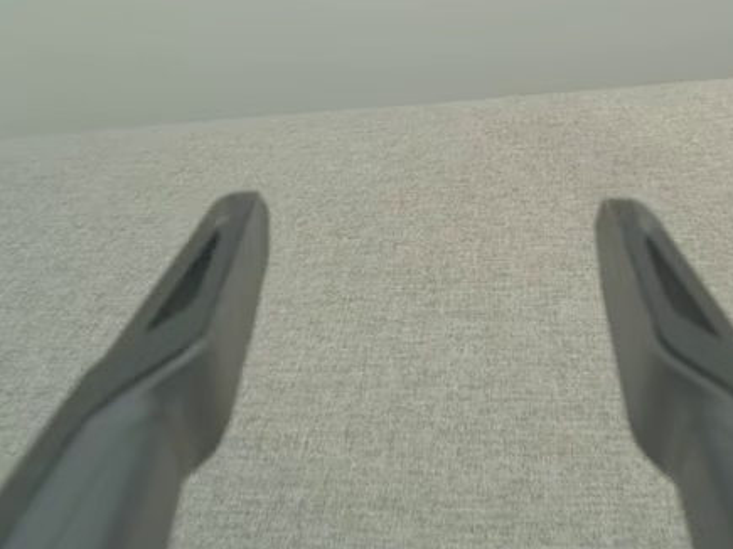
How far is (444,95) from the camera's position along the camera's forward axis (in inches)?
27.46

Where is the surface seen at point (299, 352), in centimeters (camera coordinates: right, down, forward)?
(-2.4, 2.7, 30.3)

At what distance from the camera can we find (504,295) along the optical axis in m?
0.307

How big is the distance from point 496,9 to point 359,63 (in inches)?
5.16

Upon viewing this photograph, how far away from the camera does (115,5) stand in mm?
729

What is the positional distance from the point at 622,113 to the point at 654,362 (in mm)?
352

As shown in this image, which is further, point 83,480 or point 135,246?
point 135,246

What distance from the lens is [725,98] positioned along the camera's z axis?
407 mm

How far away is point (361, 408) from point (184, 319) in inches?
7.59

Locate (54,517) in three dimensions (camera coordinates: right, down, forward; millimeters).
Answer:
(-25, 19, 70)

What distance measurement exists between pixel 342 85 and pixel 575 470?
529 millimetres

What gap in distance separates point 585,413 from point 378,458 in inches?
2.55

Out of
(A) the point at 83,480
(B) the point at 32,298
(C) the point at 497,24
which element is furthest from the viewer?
(C) the point at 497,24

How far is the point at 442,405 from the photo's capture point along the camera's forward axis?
0.272 m

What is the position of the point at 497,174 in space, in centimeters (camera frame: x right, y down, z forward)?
(6.0, -4.6, 37.5)

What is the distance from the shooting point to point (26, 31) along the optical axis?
0.775 m

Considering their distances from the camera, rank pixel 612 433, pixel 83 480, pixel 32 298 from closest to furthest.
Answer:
1. pixel 83 480
2. pixel 612 433
3. pixel 32 298

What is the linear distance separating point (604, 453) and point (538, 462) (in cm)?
1.9

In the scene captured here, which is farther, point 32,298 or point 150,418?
point 32,298

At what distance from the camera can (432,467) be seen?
0.255 metres

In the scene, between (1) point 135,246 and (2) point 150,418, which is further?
(1) point 135,246

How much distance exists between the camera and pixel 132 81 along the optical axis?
2.557ft

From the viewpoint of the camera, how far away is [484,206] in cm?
35.5
